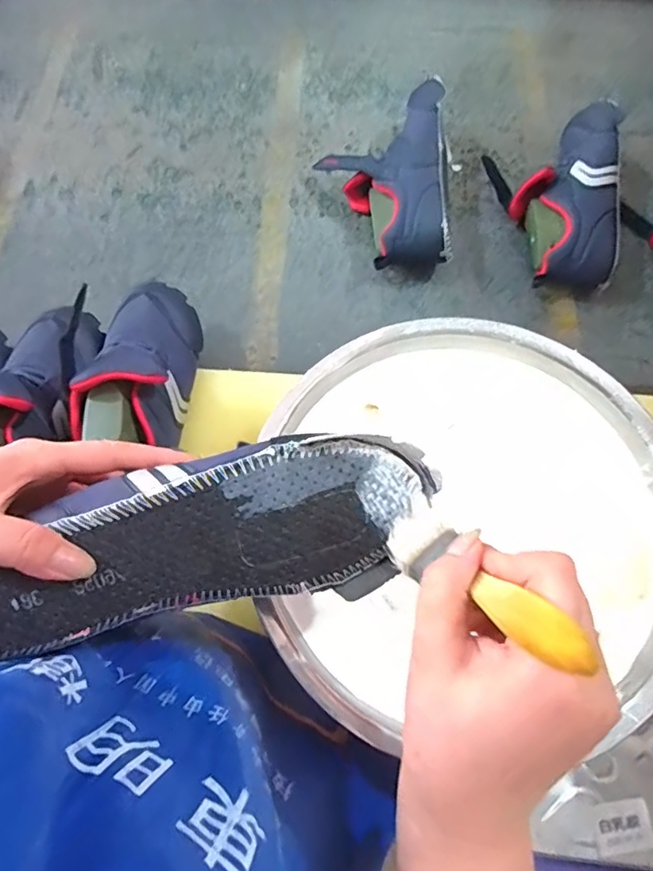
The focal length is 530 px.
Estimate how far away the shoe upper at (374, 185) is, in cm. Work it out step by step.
Edge pixels: (427, 78), (427, 267)
Actual size ≈ 23.3 cm
Size in pixels = 267 − 78 = 189 px
Depth = focal length × actual size / size in pixels = 530 × 23.3 / 189 = 65.3 cm
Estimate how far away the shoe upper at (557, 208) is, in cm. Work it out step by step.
Edge pixels: (591, 103), (585, 293)
Actual size ≈ 23.2 cm
Size in pixels = √((591 − 585)² + (293 − 103)²) = 190 px
Depth = focal length × actual size / size in pixels = 530 × 23.2 / 190 = 64.7 cm
